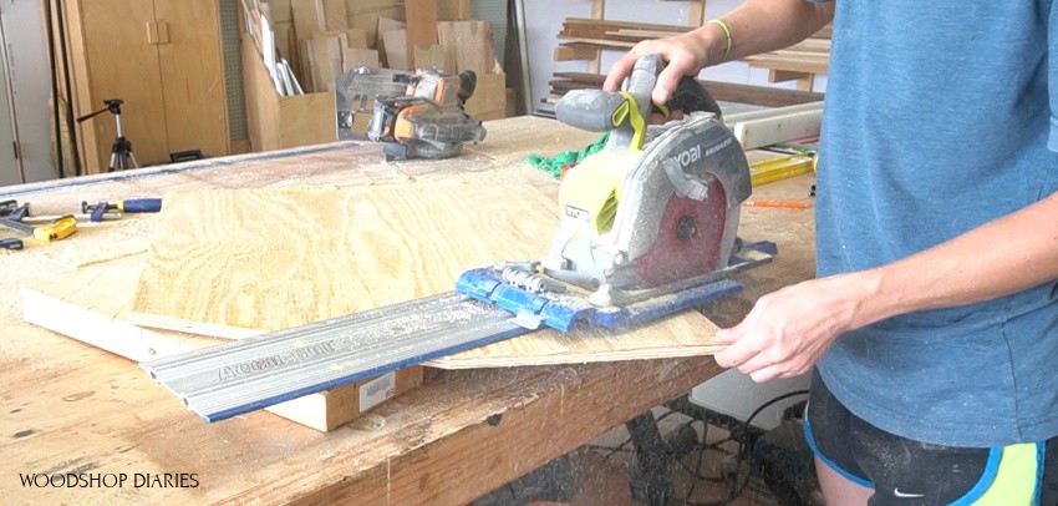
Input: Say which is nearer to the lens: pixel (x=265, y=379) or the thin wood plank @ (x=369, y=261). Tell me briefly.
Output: Of pixel (x=265, y=379) and the thin wood plank @ (x=369, y=261), the camera is closer to pixel (x=265, y=379).
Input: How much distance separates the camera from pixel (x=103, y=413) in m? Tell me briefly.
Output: In camera coordinates, pixel (x=103, y=413) has a depth of 1.51 metres.
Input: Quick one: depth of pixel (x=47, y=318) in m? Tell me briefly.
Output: In this image, the depth of pixel (x=47, y=318) is roughly 1.70 metres.
